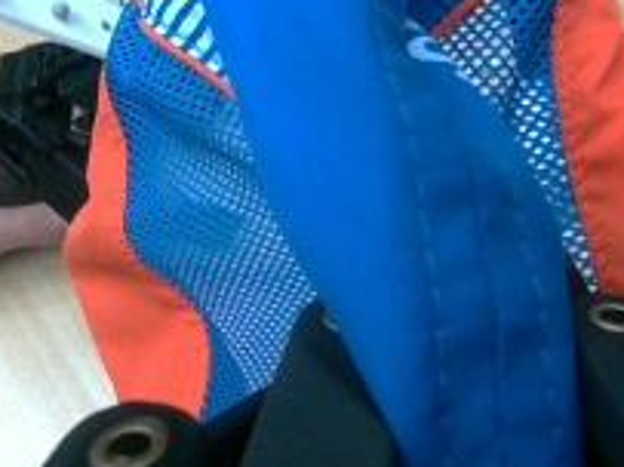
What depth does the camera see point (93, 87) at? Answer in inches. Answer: 11.6
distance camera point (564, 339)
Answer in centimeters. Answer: 6.9
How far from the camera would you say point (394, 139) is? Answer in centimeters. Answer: 6.7
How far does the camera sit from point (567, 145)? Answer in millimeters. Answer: 103
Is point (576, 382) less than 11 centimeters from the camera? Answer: yes
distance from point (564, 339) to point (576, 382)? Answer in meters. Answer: 0.005
